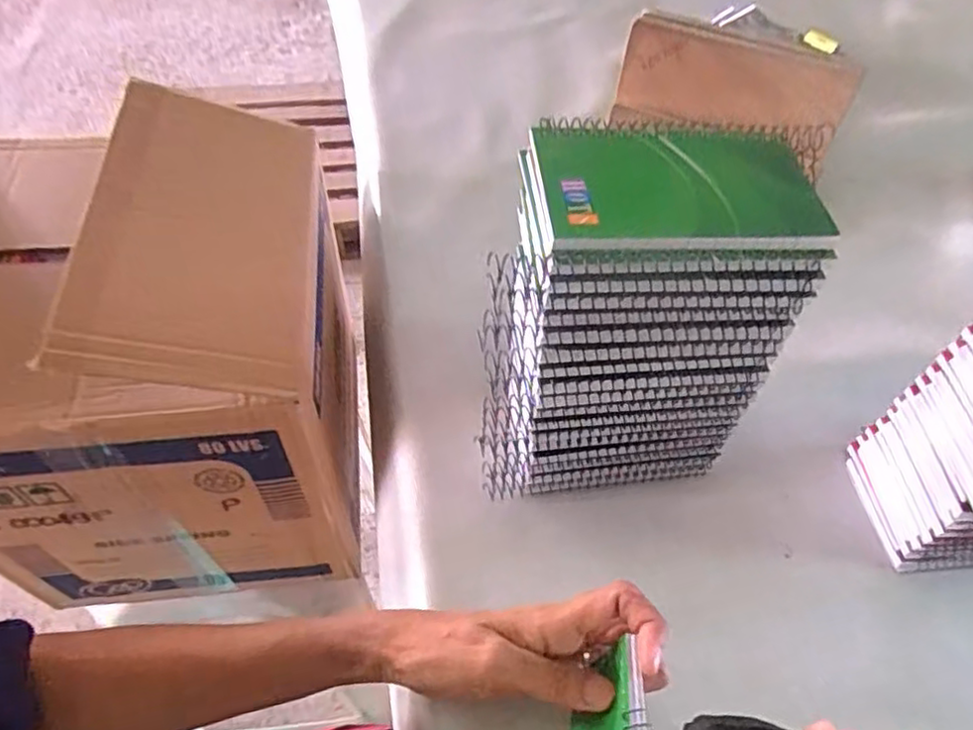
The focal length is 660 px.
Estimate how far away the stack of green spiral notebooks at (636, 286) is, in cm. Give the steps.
Edges: (660, 126), (657, 481)
True size ≈ 20.4 cm
Size in the image = √((660 − 657)² + (481 − 126)²) = 355 px
Depth = focal length × true size ÷ size in the image = 660 × 20.4 ÷ 355 = 37.9 cm
